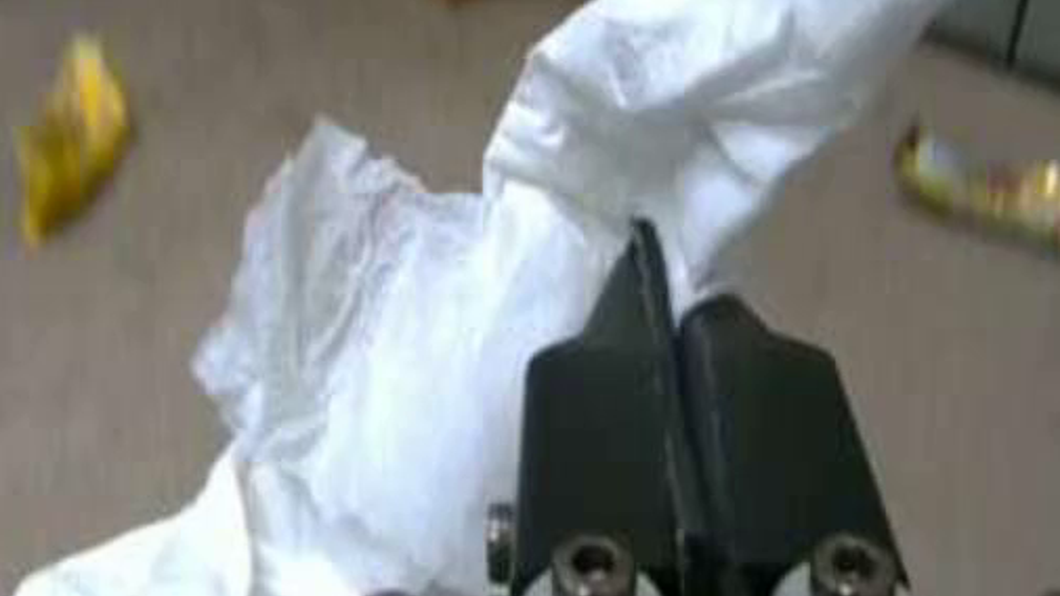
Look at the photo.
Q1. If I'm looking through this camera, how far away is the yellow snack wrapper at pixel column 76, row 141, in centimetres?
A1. 81.3

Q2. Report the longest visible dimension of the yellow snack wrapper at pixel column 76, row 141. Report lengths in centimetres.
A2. 14.0

